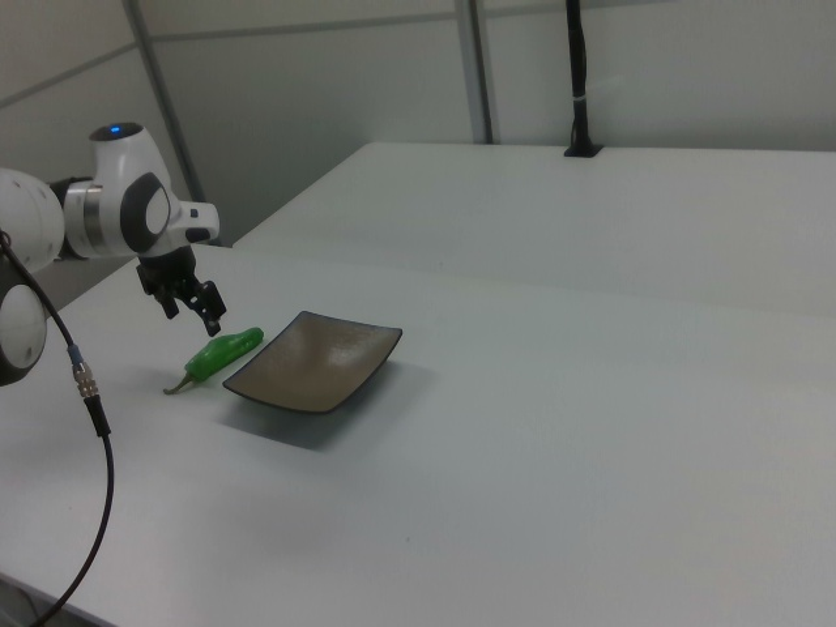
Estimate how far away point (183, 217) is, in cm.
112.4
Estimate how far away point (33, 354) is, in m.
0.651
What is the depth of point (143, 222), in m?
0.993
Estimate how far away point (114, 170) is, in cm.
99.9
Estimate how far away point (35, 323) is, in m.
0.647
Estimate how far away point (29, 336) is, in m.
0.639
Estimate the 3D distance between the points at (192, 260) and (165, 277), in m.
0.048
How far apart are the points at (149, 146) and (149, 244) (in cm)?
13.2
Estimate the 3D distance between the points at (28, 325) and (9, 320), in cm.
1.8
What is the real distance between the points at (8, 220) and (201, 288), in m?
0.460
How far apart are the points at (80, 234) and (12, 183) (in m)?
0.245
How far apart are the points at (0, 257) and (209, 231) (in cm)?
47.5
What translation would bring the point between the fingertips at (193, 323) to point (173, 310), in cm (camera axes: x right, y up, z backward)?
-3.7, 2.1, -1.3
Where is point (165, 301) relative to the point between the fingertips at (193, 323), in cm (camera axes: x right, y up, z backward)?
-4.4, 3.5, 0.7
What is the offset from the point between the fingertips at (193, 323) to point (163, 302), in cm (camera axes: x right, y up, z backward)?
-4.5, 3.3, 0.9
